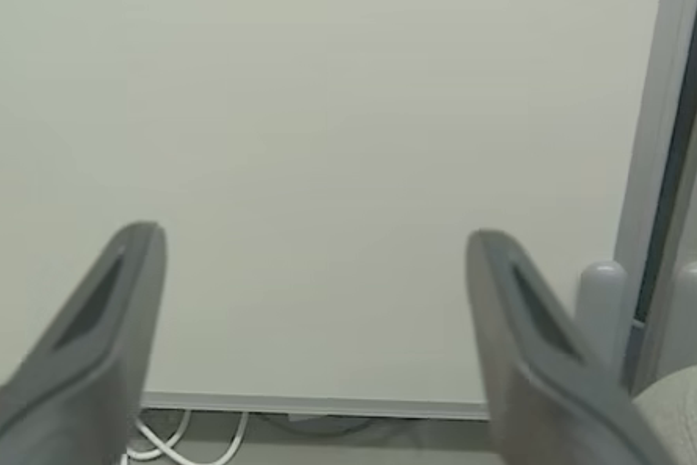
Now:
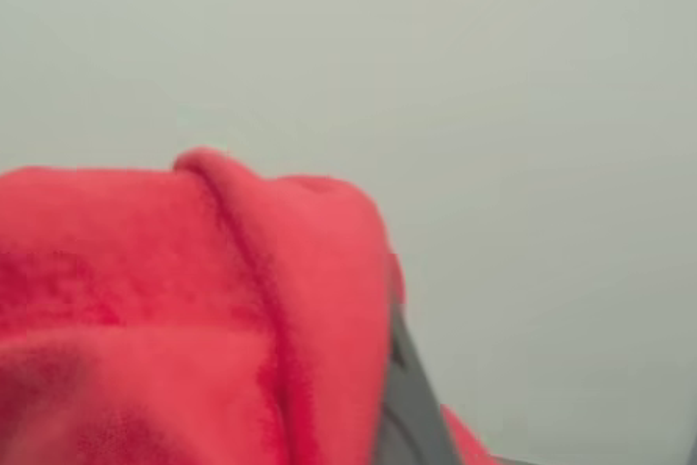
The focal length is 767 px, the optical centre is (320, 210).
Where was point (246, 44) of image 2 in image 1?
[99, 34]
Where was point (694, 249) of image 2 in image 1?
[539, 180]
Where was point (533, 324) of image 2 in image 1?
[407, 270]
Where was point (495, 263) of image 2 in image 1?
[365, 217]
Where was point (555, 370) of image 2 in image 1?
[433, 310]
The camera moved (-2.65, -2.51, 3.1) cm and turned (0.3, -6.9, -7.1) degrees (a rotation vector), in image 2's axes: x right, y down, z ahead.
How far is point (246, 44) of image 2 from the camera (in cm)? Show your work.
Match in image 1: (99, 34)
Lens distortion: small
Corrected for the turn = (99, 34) rotated by (-0.3, 6.9, 7.1) degrees = (218, 23)
Shift in x = 218 − 246 = -28 px
Pixels from centre = 218 − 320 = -102 px
Depth = (focal length × move right − pixels from centre × move ahead) / shift = (767 × (-2.65) − (-102) × 3.1) / (-28) = (-2032.55 − (-316.2)) / (-28) = -1716.35 / (-28) = 61.3 cm
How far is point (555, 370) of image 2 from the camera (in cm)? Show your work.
Match in image 1: (433, 310)
Lens distortion: small
Corrected for the turn = (433, 310) rotated by (-0.3, 6.9, 7.1) degrees = (515, 336)
Shift in x = 515 − 555 = -40 px
Pixels from centre = 515 − 320 = 195 px
Depth = (focal length × move right − pixels from centre × move ahead) / shift = (767 × (-2.65) − 195 × 3.1) / (-40) = (-2032.55 − 604.5) / (-40) = -2637.05 / (-40) = 65.9 cm
